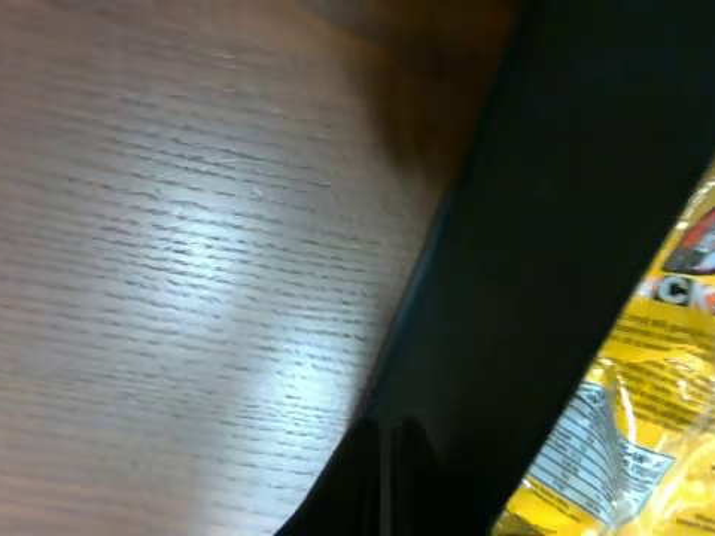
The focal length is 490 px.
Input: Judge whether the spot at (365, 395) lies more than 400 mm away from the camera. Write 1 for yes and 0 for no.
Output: 0
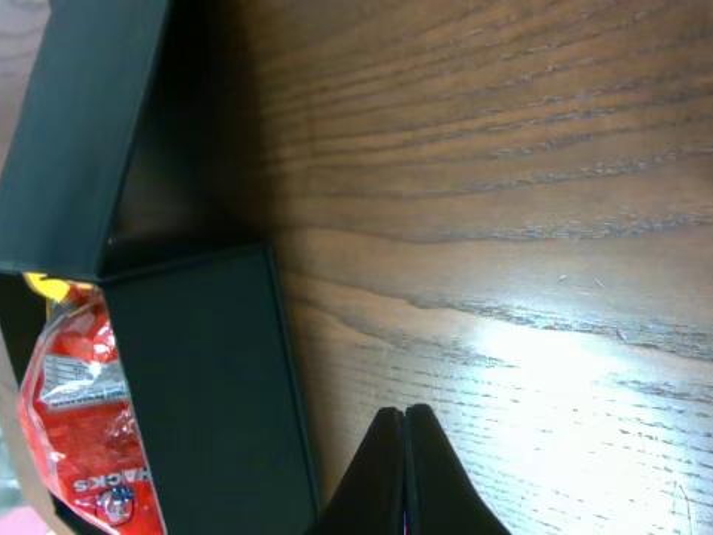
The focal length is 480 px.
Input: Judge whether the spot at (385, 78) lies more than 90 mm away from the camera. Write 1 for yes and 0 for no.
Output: 1
